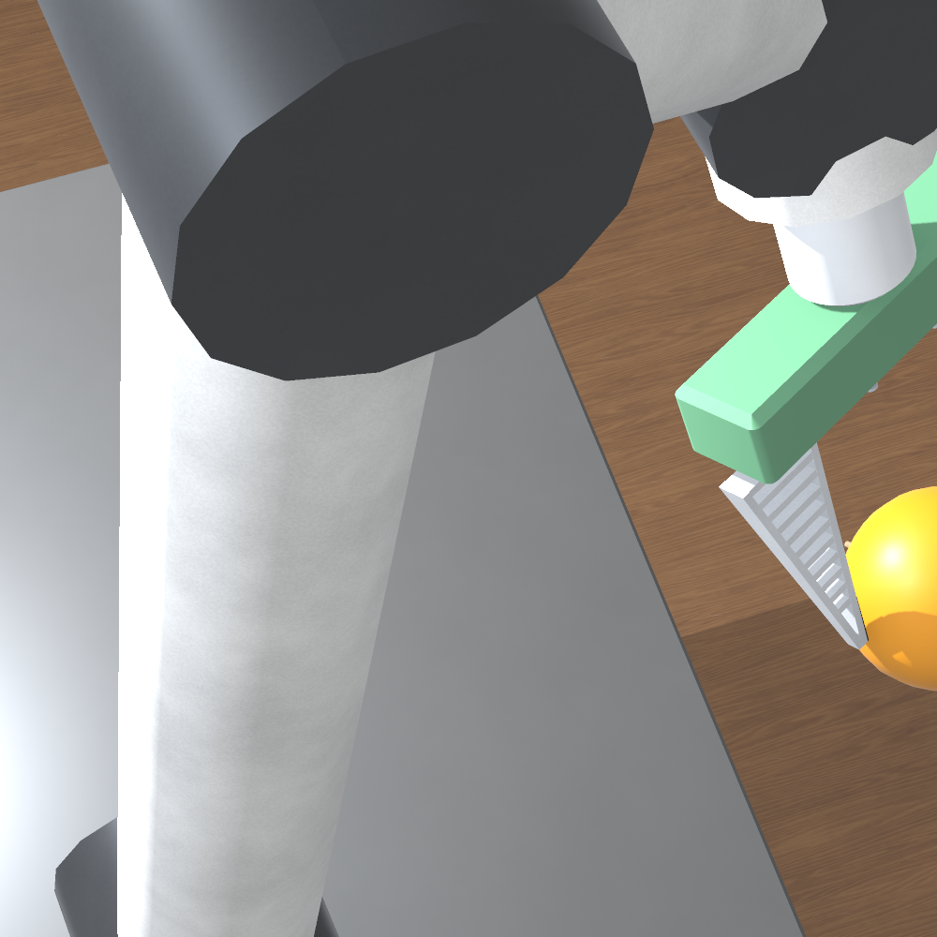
is the camera less than 3 m away from the spot at column 884, row 767
Return a boolean.
Answer: true
Of the two, the spot at column 534, row 738 and the spot at column 722, row 697, which one is farther back?
Answer: spot at column 722, row 697
Guess how far the spot at column 375, row 92 is from the lens. Give it in meters. Roughly is fine. Digits only.
Answer: 0.35
How much farther than the spot at column 904, row 578 is the spot at column 663, row 324 from the camera, in meters? Roughly is fine. Digits only.
Answer: 1.51
What depth would a depth sensor at the camera report for the spot at column 633, row 29, in meters? Roughly is fine. Digits only.
Answer: 0.45
